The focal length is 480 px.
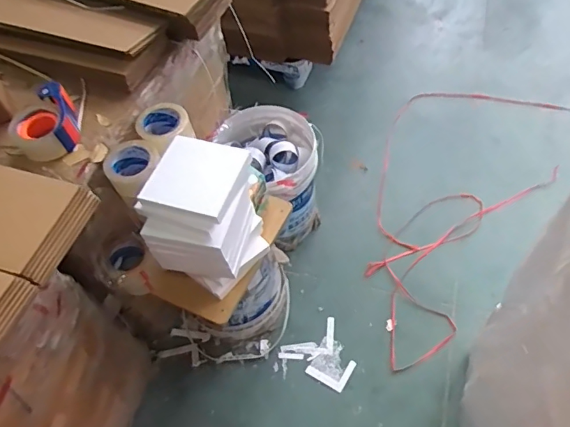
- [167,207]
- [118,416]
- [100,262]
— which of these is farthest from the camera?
[118,416]

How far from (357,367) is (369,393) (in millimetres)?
80

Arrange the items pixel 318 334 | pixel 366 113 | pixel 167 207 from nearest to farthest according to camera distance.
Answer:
1. pixel 167 207
2. pixel 318 334
3. pixel 366 113

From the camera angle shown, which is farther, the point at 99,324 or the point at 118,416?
the point at 118,416

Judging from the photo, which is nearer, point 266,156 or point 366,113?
point 266,156

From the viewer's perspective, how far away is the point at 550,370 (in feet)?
2.007

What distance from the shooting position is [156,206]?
92.9 cm

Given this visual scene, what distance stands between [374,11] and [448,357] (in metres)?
1.695

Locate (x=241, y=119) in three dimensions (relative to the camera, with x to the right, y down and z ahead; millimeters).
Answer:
(-130, -286, 1468)

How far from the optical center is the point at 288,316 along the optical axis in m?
1.491

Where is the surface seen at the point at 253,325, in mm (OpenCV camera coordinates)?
(-95, 343, 1459)

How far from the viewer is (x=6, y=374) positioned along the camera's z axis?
32.87 inches

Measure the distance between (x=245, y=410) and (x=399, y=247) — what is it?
72.3 cm

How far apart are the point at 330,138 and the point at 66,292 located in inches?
50.99

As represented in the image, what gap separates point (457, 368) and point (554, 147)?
37.81 inches

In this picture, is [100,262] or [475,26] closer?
[100,262]

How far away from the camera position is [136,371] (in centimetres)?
136.3

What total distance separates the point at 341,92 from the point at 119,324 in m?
1.373

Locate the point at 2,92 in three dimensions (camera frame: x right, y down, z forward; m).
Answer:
(-0.585, -0.251, 1.046)

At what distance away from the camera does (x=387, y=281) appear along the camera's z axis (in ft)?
5.086

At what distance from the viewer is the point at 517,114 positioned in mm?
1865

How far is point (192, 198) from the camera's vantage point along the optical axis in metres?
0.900

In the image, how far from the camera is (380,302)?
4.974 ft
